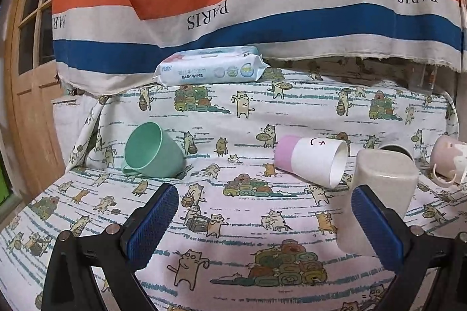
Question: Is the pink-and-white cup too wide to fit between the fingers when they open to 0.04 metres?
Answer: Yes

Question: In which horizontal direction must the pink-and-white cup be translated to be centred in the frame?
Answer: Left

